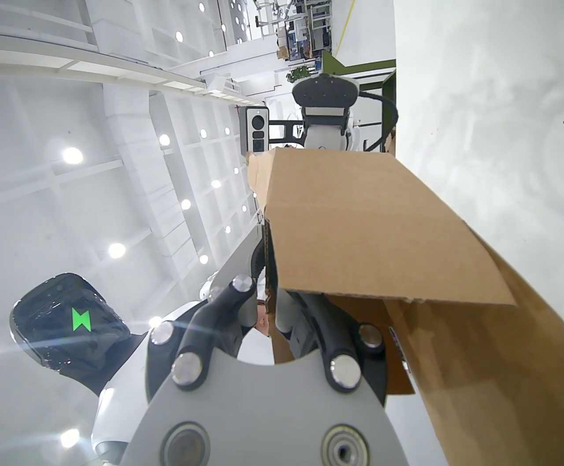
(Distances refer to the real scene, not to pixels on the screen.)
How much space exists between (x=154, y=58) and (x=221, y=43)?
2.035m

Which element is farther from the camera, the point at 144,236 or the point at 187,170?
the point at 187,170

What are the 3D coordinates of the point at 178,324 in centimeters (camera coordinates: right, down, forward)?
(-3.7, 3.8, 7.3)

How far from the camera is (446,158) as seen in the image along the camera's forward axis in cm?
36.2

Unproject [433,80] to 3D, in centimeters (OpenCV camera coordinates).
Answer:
(27.4, -25.1, 36.1)

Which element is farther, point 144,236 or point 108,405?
point 144,236

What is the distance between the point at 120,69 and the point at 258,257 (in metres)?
4.753

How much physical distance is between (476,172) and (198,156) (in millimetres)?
5420

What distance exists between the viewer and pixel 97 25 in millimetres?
3001

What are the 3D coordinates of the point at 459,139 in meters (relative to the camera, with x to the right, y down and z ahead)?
(0.284, -0.127, 0.321)

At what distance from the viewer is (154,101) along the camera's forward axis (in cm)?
419.9

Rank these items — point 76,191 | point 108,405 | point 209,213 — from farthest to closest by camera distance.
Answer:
point 209,213 → point 76,191 → point 108,405

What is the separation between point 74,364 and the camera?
0.347 metres

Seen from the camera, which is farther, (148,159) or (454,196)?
(148,159)

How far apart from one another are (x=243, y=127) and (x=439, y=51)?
0.361m

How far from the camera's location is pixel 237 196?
6427mm

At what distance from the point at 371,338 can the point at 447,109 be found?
43.3 cm

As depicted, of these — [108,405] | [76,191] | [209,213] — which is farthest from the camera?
[209,213]

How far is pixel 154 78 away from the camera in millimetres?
3616

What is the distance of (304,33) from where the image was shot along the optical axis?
3.625 meters

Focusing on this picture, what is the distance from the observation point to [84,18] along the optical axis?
9.754 feet

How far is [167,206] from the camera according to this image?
4256 mm

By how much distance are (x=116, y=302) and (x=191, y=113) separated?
4.242 m
